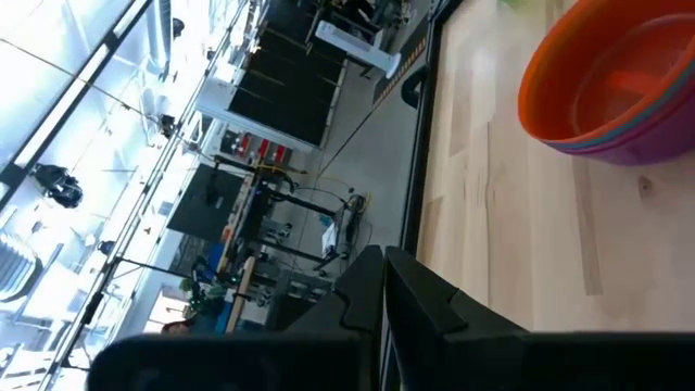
Q1. What depth does the camera see the orange bowl at (m)? Reply in plain English.
A1. I'd say 0.27 metres.

Q2. So how far away from us is the spot at pixel [135, 166] in this picture (m)? Reply in plain English.
A2. About 4.48 metres.

